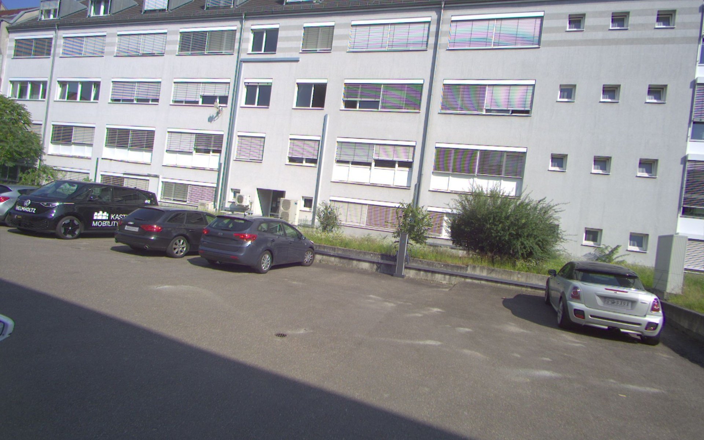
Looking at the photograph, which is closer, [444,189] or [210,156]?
[444,189]

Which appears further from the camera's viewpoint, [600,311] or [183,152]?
[183,152]

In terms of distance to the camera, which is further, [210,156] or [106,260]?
[210,156]

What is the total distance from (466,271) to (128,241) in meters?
10.3

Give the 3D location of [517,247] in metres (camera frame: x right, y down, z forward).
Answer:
(5.40, 0.57, 11.94)

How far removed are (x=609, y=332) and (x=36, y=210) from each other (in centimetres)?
1574

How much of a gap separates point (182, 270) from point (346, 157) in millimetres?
12226

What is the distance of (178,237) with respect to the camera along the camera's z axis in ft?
34.5

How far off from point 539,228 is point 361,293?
22.5ft

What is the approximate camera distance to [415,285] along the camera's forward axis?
11.1 m

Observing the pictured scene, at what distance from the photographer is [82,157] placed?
25236 millimetres

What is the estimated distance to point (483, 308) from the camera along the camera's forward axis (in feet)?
28.1

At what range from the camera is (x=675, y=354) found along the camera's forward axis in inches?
254

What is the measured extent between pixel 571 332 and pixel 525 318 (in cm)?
95

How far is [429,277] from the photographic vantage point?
12.5 m

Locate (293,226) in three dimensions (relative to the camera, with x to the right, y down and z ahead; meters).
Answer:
(-2.88, -0.16, 17.48)

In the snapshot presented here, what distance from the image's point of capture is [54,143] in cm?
2623

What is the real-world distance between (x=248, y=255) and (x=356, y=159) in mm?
11299

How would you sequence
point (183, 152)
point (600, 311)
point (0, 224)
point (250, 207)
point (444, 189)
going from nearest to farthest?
1. point (600, 311)
2. point (0, 224)
3. point (444, 189)
4. point (250, 207)
5. point (183, 152)

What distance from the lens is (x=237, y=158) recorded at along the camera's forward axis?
70.5 ft

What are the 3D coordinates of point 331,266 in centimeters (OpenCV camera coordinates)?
(-80, 126, 1293)

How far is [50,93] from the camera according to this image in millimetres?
26065

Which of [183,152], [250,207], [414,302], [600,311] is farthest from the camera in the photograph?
[183,152]
